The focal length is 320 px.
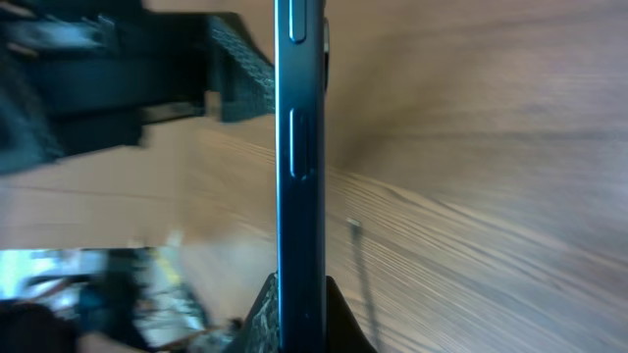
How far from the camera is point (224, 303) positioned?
734mm

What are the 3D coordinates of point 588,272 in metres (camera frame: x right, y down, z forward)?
(0.244, 0.086, 0.277)

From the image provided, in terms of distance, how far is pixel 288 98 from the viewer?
0.062 metres

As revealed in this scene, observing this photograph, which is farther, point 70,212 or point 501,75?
point 70,212

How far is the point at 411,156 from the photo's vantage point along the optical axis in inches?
16.44

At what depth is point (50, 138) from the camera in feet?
0.508

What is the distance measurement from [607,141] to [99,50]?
0.390m

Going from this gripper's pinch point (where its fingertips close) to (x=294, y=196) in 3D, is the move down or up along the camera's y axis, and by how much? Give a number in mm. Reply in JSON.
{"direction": "up", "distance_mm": 31}

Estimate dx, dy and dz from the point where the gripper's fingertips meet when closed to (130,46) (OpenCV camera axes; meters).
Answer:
(-0.095, -0.103, 0.072)

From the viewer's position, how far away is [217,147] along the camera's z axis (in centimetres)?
85.0

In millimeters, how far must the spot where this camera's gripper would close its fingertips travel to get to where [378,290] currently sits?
371

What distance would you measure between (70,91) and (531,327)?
0.410 m

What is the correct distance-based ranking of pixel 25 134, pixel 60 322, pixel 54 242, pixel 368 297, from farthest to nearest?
pixel 54 242
pixel 368 297
pixel 60 322
pixel 25 134

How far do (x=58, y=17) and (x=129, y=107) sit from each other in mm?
49

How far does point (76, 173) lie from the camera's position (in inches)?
29.72

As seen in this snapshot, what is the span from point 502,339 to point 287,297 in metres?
0.356

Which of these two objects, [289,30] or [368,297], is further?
[368,297]

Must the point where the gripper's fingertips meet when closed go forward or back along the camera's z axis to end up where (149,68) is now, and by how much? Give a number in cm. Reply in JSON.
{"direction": "forward", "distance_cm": 8.5}

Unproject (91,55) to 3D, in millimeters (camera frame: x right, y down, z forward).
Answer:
(-113, -62, 163)

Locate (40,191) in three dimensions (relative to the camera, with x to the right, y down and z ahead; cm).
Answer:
(-61.9, 3.9, 72.2)

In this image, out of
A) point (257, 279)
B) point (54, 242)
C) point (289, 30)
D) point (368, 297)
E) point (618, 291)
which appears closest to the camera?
point (289, 30)

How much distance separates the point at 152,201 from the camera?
906 mm

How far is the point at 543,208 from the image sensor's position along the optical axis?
0.306 metres

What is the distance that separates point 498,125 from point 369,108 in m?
0.184

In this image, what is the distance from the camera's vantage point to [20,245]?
0.724 metres

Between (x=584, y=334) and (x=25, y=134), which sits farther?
(x=584, y=334)

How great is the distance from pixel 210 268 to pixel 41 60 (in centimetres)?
72.4
